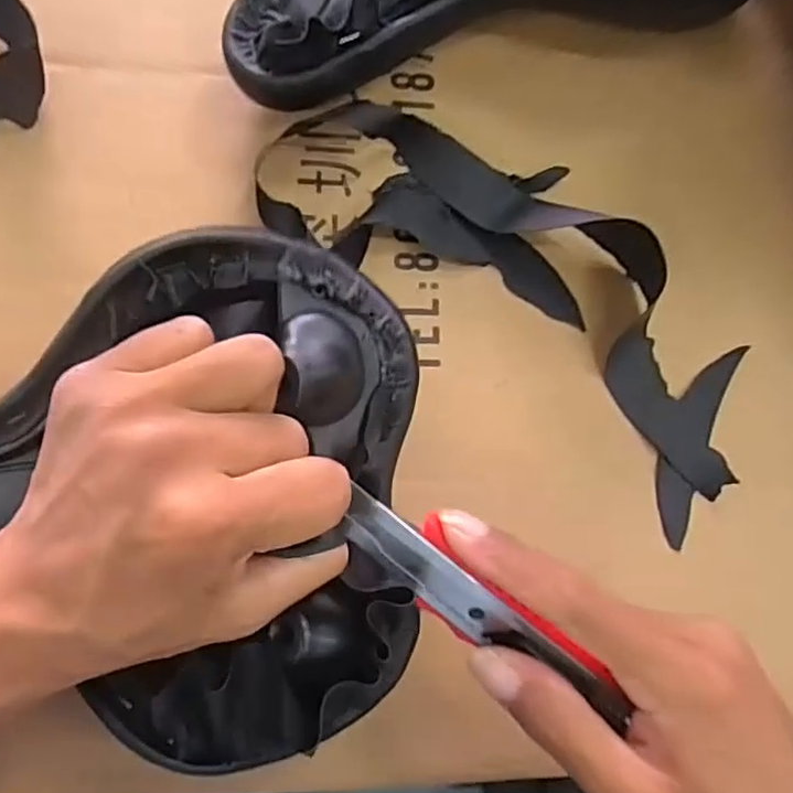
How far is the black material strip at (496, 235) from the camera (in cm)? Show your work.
Opposite edges: (287, 127), (737, 485)
Physical size ≈ 24.8 cm
Size in the image = √((737 − 287)² + (485 − 127)²) = 575 px
Focal length ≈ 670 px
Depth = focal length × physical size / size in the image = 670 × 24.8 / 575 = 28.9 cm
